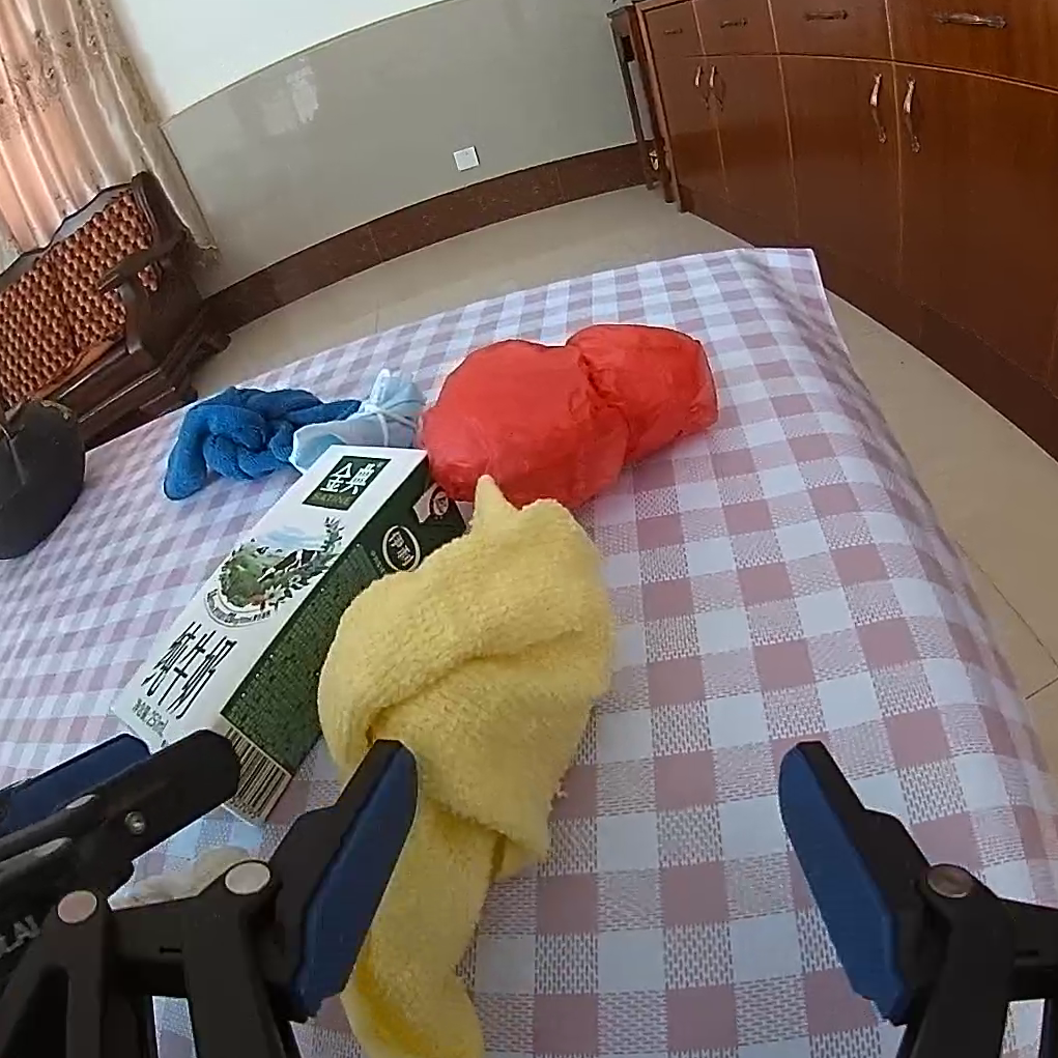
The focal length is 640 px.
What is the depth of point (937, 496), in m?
0.795
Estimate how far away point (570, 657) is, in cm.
14.1
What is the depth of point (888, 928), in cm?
6.4
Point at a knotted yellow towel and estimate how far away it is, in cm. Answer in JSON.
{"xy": [476, 656], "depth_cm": 13.0}
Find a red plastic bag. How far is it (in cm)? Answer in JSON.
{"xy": [550, 422], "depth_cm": 19.2}
